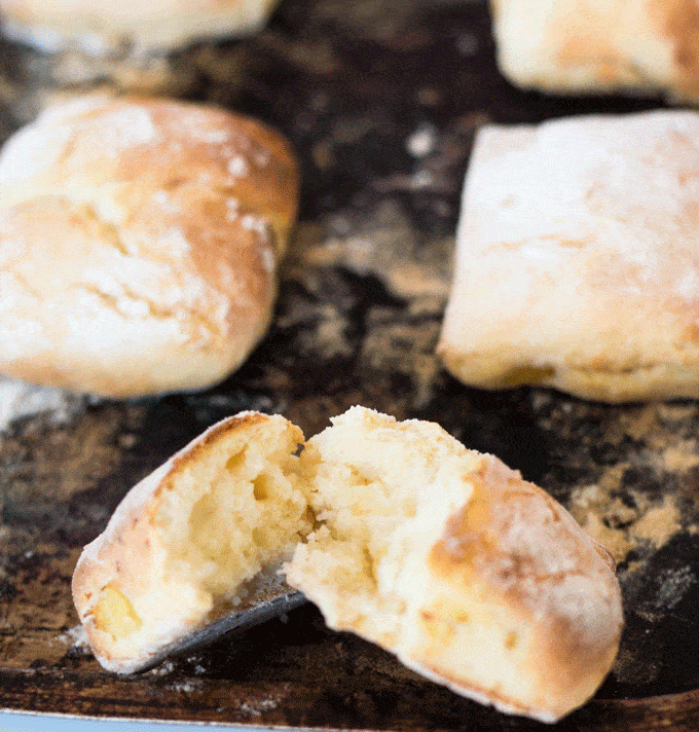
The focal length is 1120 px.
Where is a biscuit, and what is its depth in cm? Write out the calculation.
Position in the image: (365, 555)
Edges: (114, 518), (620, 596)
Size in pixels = sqrt((620 - 114)^2 + (596 - 518)^2) = 512 px
Physical size: about 10.0 cm
Depth = focal length * physical size / size in pixels = 1120 * 10.0 / 512 = 21.9 cm
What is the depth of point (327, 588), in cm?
21.7
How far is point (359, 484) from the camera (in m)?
0.234
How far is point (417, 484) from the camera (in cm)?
22.6
